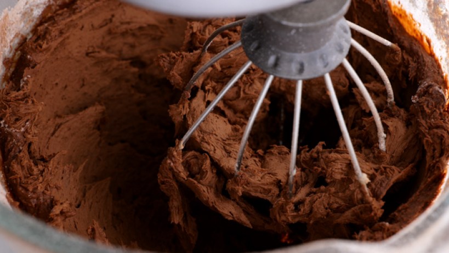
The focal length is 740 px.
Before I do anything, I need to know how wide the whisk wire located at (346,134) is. 0.3 centimetres.
